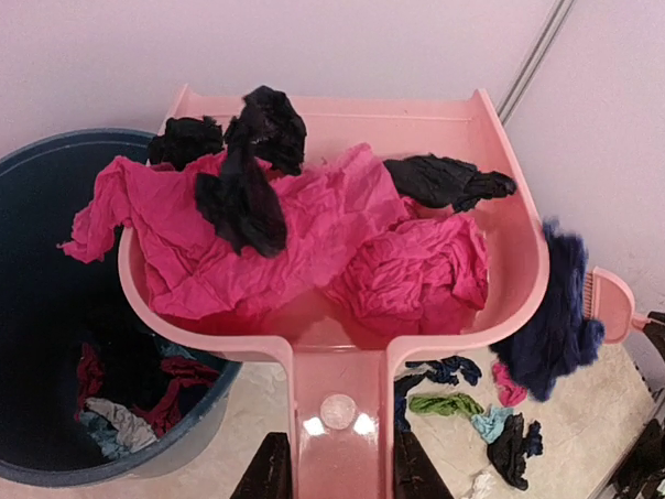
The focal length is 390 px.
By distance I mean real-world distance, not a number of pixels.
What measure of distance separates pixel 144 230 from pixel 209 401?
0.302 feet

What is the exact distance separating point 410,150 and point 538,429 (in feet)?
1.662

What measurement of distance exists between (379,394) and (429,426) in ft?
1.412

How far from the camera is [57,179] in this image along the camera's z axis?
0.845 ft

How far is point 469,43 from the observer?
0.625m

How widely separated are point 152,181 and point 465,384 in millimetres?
505

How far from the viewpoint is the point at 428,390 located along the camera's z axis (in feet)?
1.590

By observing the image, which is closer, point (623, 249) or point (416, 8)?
point (416, 8)

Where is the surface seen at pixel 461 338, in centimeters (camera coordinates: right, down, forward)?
(3.3, 2.3, 9.5)

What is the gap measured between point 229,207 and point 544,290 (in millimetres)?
94

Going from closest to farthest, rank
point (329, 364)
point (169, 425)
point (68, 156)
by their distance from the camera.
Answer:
1. point (329, 364)
2. point (68, 156)
3. point (169, 425)

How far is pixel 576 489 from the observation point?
1.396ft

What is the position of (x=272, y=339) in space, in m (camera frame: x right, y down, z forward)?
(-0.014, 0.022, 0.091)

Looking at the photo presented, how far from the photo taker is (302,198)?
118mm

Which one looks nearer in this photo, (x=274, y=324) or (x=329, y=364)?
(x=329, y=364)

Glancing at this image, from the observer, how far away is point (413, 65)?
619 millimetres

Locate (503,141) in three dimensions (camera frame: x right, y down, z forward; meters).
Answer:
(0.069, -0.044, 0.143)

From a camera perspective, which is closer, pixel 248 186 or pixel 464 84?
pixel 248 186

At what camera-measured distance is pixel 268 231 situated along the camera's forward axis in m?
0.099

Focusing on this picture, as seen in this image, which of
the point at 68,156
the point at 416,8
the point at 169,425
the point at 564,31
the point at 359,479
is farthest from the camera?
the point at 564,31

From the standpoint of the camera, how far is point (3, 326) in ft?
0.828

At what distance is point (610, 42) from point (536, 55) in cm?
18.0

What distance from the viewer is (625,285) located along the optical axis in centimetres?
32.2
